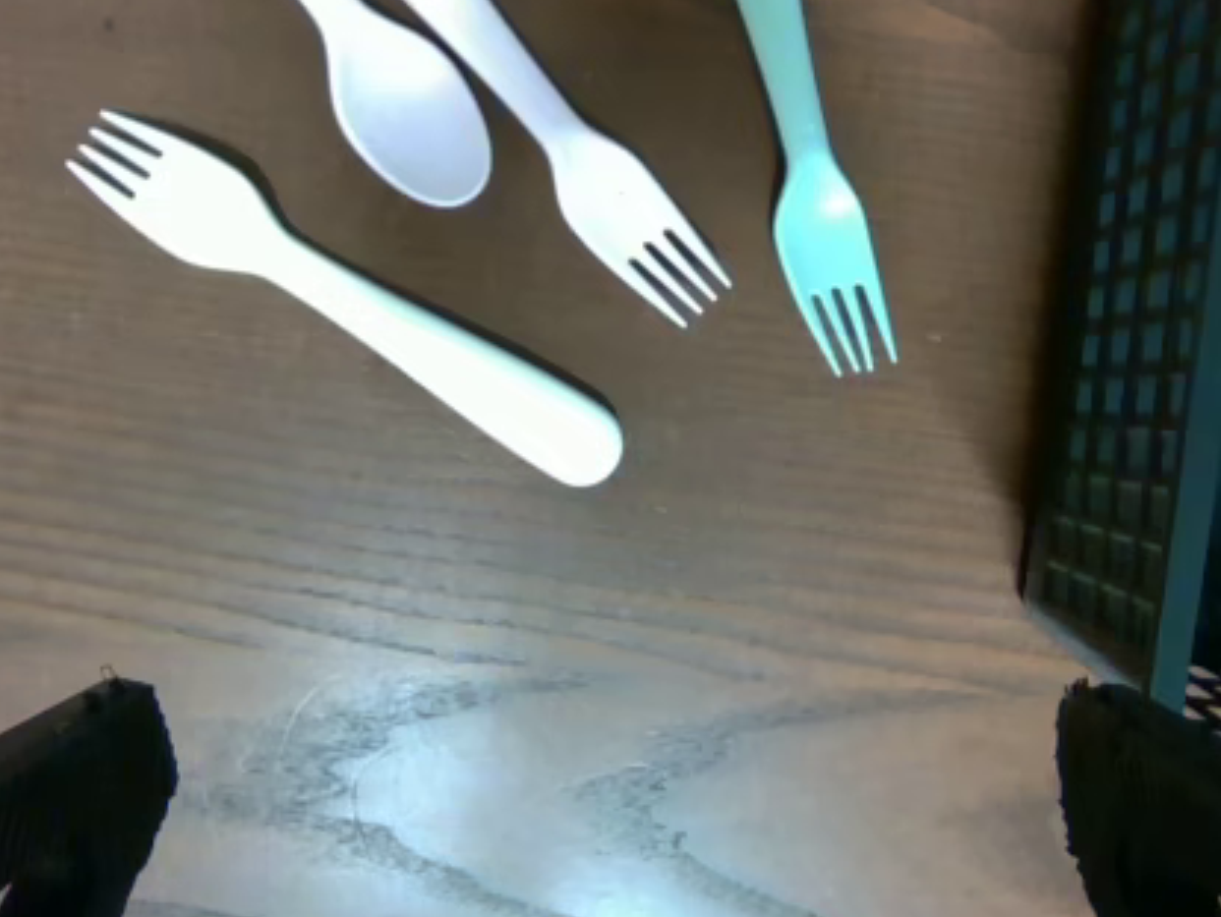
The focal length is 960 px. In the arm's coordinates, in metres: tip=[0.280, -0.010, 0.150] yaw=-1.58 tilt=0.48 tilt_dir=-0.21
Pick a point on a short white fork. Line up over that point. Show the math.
Short white fork: pixel (346, 296)
Going straight down, the gripper lands at: (534, 533)
Error right in the image ≈ -0.050 m
Error up in the image ≈ 0.062 m
Image right, in the arm's axes = (cos(yaw), sin(yaw)) = (cos(-1.58), sin(-1.58)) = (-0.009, -1.000)
Image up, in the arm's axes = (-sin(yaw), cos(yaw)) = (1.000, -0.009)
Move = error right × image right + error up × image up = -0.050 × (-0.009, -1.000) + 0.062 × (1.000, -0.009) = (0.062, 0.049) m
Goal = tip + move = (0.280, -0.010) + (0.062, 0.049) = (0.342, 0.039) m
Length of the move = √(0.062² + 0.049²) = 0.079 m
Already lined up (within 0.02 m)? 0.079 ≥ 0.02, so no
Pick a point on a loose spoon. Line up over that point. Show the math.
Loose spoon: pixel (405, 113)
Going straight down, the gripper lands at: (534, 533)
Error right in the image ≈ -0.034 m
Error up in the image ≈ 0.109 m
Image right, in the arm's axes = (cos(yaw), sin(yaw)) = (cos(-1.58), sin(-1.58)) = (-0.009, -1.000)
Image up, in the arm's axes = (-sin(yaw), cos(yaw)) = (1.000, -0.009)
Move = error right × image right + error up × image up = -0.034 × (-0.009, -1.000) + 0.109 × (1.000, -0.009) = (0.109, 0.033) m
Goal = tip + move = (0.280, -0.010) + (0.109, 0.033) = (0.389, 0.023) m
Length of the move = √(0.109² + 0.033²) = 0.114 m
Already lined up (within 0.02 m)? 0.114 ≥ 0.02, so no
